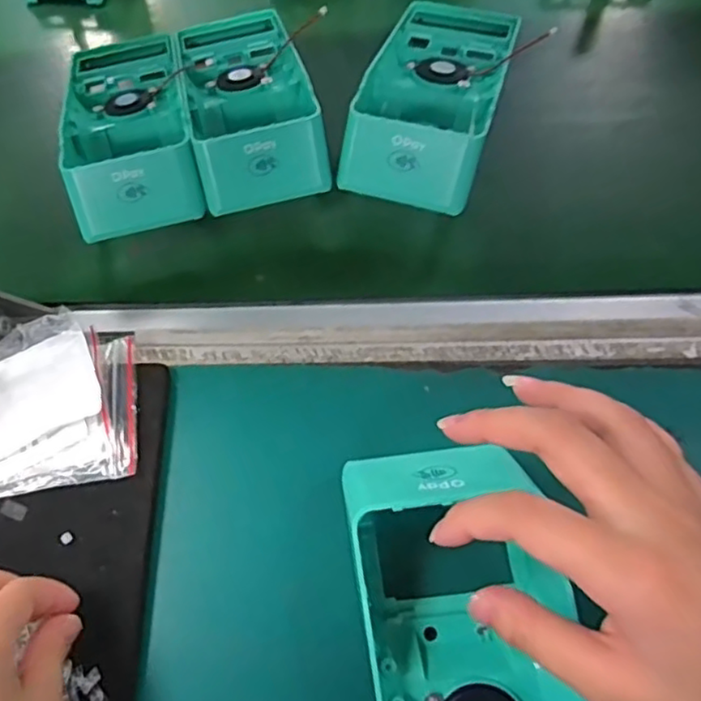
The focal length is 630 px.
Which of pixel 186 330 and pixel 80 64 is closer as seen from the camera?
pixel 186 330

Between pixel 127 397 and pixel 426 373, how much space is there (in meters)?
0.160

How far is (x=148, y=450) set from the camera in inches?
12.66

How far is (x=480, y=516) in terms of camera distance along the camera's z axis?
0.226 m

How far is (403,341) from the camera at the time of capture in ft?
1.201

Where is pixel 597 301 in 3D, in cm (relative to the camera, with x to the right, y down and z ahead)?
(13.6, -3.0, 38.2)

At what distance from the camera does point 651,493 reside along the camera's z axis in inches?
8.70

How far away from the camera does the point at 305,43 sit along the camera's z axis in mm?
462

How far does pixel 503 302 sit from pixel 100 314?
23.4cm

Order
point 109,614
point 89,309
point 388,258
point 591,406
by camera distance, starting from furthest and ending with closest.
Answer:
point 388,258, point 89,309, point 109,614, point 591,406

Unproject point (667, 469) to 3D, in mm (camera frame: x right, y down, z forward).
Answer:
(104, 39, 235)

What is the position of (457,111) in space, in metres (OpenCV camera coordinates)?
(0.067, -0.157, 0.417)

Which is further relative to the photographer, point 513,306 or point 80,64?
point 80,64

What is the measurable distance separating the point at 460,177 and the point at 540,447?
7.64 inches

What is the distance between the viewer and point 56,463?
311mm

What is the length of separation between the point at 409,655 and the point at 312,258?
0.225 m

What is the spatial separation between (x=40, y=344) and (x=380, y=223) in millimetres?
219

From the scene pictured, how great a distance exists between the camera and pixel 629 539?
20.5 cm

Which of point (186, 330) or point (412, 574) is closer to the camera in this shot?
point (412, 574)

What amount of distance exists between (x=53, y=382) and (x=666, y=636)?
0.283m

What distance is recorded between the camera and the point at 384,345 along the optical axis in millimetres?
365

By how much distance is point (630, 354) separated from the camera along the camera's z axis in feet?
1.205

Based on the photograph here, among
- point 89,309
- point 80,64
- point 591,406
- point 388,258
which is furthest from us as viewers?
point 80,64
